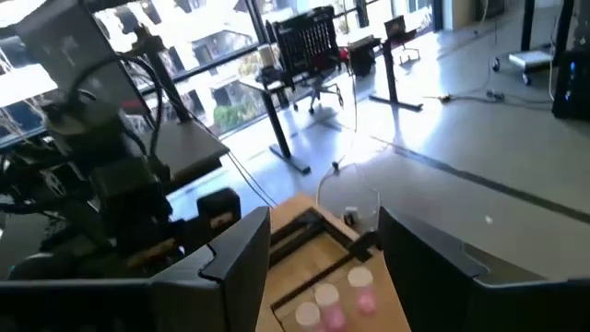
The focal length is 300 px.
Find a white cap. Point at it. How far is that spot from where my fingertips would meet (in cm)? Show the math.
Where the fingertips would meet: at (329, 217), depth ≈ 10.9 cm
White cap: at (326, 291), depth ≈ 33.8 cm
Forward = object depth − fingertip depth = 33.8 − 10.9 = 22.9 cm
Right of the fingertips ≈ 1.9 cm
Down from the fingertips ≈ 12.3 cm
Distance = √(forward² + right² + down²) = √(22.9² + 1.9² + 12.3²) = 26.1 cm
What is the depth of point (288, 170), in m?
2.607
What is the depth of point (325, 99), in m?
3.720
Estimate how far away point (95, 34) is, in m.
0.716
